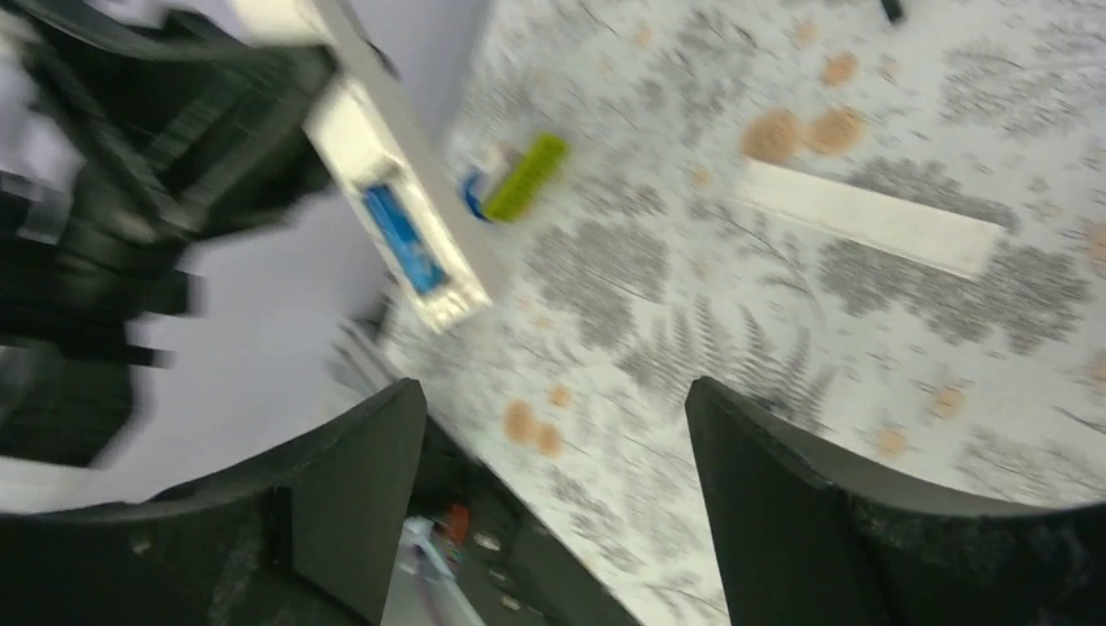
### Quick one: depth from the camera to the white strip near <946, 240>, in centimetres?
29.0 cm

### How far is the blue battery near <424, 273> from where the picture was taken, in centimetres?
19.9 cm

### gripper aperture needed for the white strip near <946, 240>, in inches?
1.2 in

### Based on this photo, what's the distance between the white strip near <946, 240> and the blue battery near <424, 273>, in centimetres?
26.6 cm

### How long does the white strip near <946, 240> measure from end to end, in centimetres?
14.7 cm

